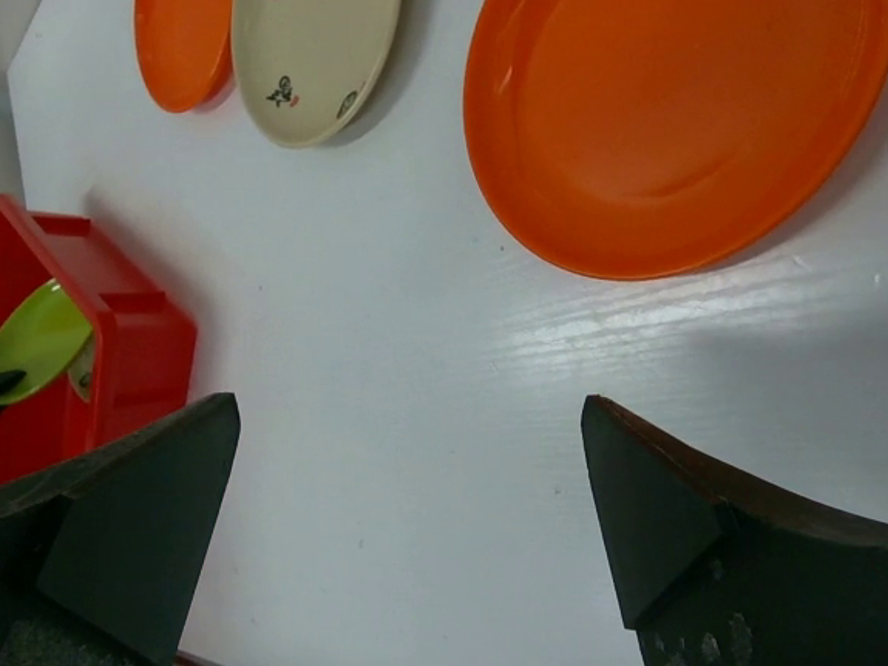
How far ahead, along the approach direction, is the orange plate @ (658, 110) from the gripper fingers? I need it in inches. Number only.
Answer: 4.8
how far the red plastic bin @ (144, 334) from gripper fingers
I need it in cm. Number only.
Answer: 35.4
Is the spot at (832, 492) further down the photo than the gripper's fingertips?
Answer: yes
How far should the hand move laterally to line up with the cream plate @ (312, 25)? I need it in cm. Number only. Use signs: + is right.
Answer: -6.5
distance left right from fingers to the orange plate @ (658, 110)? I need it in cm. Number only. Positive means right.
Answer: 8.8
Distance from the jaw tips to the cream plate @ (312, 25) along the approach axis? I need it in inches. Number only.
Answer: 10.9
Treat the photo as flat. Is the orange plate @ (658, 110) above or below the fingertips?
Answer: above
